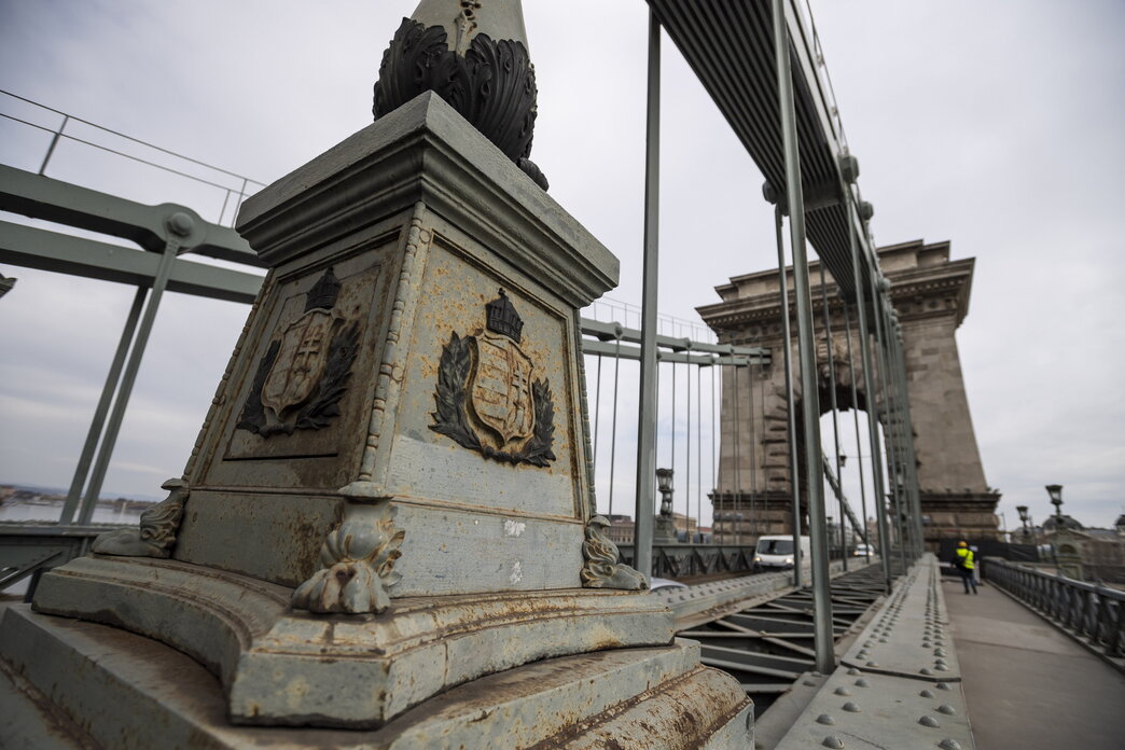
What is the distance between the camera and the suspender cable at (647, 325) (cm)?
Answer: It's 478 cm away.
Is point (355, 553) less than 400 cm away from where the picture was taken?
Answer: yes
Now find how far the suspender cable at (647, 325) is from point (352, 541). [cm]
Answer: About 333 cm, straight-line.
